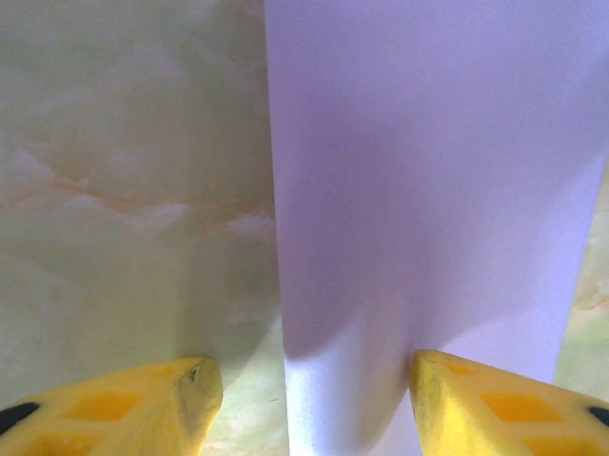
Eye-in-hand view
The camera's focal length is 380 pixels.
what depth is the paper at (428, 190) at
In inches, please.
3.4 in.
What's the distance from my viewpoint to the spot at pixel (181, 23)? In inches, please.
2.6 in.
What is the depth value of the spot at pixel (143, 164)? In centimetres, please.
7.1 cm.
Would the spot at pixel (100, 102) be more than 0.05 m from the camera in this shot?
Yes.
